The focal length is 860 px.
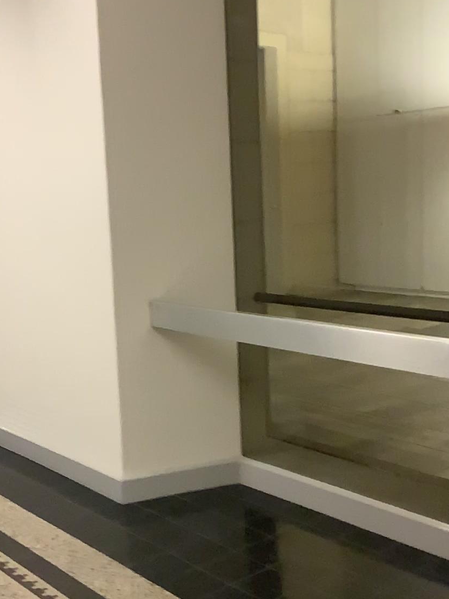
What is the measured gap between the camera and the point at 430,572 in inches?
128

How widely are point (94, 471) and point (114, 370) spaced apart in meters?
0.61

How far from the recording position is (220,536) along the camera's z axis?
3.66 meters

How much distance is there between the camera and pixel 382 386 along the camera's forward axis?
4.44 metres

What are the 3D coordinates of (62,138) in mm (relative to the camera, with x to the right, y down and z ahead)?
(-798, -788, 4186)

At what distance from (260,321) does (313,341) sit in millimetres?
278

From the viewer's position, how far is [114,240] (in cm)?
400

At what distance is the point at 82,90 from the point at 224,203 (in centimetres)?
86

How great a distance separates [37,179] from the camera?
453cm

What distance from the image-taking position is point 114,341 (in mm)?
4048

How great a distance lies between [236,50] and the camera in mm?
4101

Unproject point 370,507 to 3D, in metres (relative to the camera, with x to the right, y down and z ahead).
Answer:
(0.61, 0.88, 3.66)

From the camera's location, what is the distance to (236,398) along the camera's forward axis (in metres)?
4.37

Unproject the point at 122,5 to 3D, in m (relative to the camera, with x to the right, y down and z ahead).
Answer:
(-0.46, -1.33, 3.87)

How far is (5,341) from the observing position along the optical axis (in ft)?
15.9
